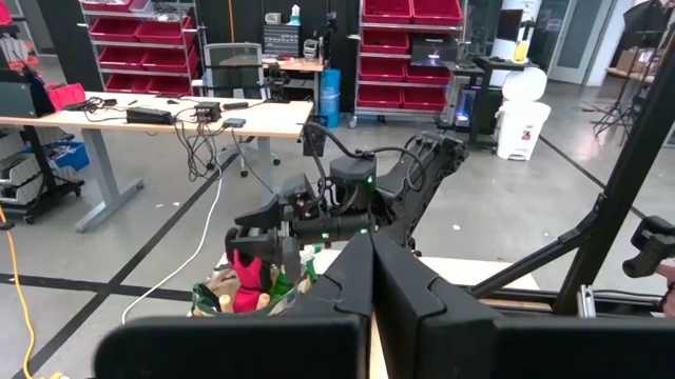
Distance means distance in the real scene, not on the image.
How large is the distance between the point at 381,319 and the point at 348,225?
41.8 centimetres

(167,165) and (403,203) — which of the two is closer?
(403,203)

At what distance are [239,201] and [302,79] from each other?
7.002 feet

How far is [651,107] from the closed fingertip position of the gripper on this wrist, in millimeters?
605

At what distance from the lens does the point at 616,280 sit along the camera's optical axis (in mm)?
2048

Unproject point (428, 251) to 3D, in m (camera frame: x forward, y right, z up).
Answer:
(2.283, 0.591, -0.393)

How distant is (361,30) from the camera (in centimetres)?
397.6

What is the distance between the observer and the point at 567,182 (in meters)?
3.25

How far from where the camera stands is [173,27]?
4193 millimetres

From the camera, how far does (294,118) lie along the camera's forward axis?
2.13 m

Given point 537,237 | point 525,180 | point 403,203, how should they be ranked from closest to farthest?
point 403,203 → point 537,237 → point 525,180

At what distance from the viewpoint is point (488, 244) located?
7.755 ft

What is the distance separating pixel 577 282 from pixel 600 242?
0.322ft

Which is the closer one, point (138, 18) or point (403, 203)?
point (403, 203)

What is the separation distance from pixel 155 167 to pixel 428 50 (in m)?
3.23

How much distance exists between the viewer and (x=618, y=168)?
0.55 m

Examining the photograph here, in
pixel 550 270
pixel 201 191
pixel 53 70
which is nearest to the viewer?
pixel 550 270

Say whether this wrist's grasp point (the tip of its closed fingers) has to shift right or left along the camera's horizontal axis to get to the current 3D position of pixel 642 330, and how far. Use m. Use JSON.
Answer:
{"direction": "right", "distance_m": 0.021}

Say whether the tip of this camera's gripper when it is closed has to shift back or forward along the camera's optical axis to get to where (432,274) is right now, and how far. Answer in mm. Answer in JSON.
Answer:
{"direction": "back", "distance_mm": 33}

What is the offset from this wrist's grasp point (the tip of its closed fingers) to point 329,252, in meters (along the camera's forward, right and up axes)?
(0.766, -0.038, -0.134)

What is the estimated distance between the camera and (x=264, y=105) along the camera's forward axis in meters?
2.34

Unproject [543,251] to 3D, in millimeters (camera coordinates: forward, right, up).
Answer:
(626, 376, -109)

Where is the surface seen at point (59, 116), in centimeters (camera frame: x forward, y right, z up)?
(197.2, -164.1, 44.6)

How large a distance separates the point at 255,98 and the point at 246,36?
2100 mm

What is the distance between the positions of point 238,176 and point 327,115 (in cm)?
162.7

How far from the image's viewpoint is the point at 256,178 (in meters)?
3.09
